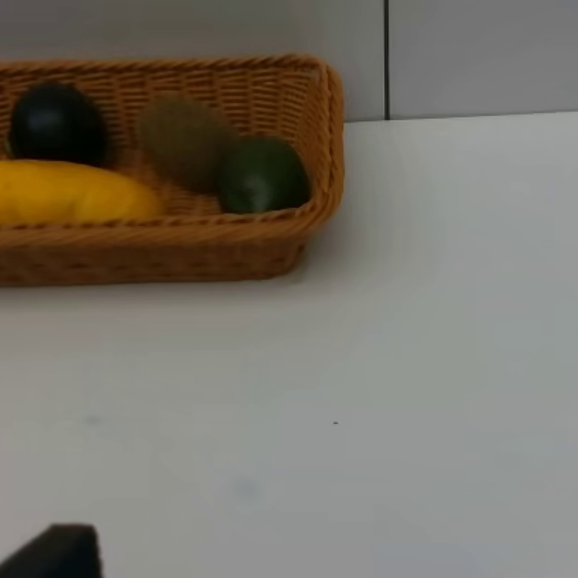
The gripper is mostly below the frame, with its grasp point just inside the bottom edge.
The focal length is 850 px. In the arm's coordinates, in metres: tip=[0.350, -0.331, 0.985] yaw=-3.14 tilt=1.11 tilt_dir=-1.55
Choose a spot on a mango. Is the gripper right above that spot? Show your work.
Mango: pixel (50, 194)
Spot straight below the gripper: below the image
Gap right in the image ≈ -0.194 m
Gap up in the image ≈ 0.329 m
Image right, in the arm's axes = (cos(yaw), sin(yaw)) = (cos(-3.14), sin(-3.14)) = (-1.000, -0.002)
Image up, in the arm's axes = (-sin(yaw), cos(yaw)) = (0.002, -1.000)
Move = gap right × image right + gap up × image up = -0.194 × (-1.000, -0.002) + 0.329 × (0.002, -1.000) = (0.195, -0.329) m
Target = tip + move = (0.350, -0.331) + (0.195, -0.329) = (0.545, -0.660) m
Distance to move = √(0.195² + (-0.329)²) = 0.382 m
Lined up (within 0.02 m)? 0.382 ≥ 0.02, so no
